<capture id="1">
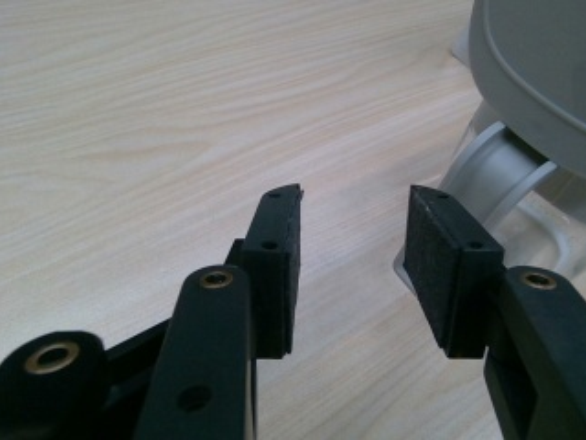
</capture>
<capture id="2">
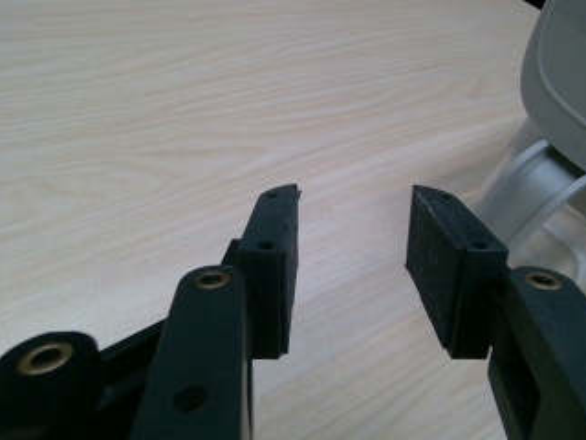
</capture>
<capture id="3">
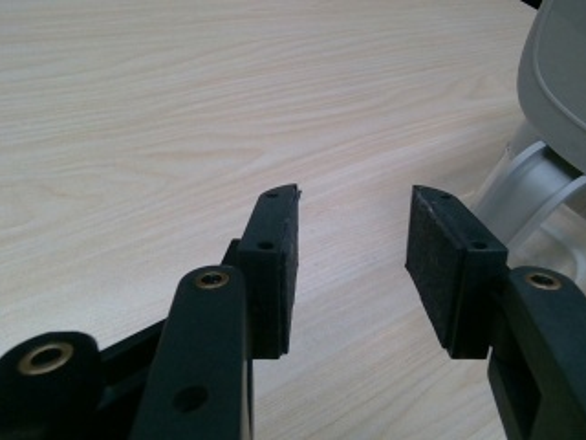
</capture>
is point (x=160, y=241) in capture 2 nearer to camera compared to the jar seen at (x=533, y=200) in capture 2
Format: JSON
{"answer": false}
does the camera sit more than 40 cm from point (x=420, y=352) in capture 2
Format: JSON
{"answer": false}
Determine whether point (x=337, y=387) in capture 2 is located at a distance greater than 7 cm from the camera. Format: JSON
{"answer": true}
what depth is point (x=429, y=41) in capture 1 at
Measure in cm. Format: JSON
{"answer_cm": 33.8}
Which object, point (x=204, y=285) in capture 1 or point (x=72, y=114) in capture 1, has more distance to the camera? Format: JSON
{"answer": "point (x=72, y=114) in capture 1"}
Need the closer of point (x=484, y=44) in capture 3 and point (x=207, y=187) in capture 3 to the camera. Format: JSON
{"answer": "point (x=207, y=187) in capture 3"}
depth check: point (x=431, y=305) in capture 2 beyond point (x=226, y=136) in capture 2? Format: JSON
{"answer": false}
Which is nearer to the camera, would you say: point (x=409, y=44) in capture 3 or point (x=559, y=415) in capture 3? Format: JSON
{"answer": "point (x=559, y=415) in capture 3"}
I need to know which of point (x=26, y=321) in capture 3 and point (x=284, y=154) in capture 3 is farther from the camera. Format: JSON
{"answer": "point (x=284, y=154) in capture 3"}
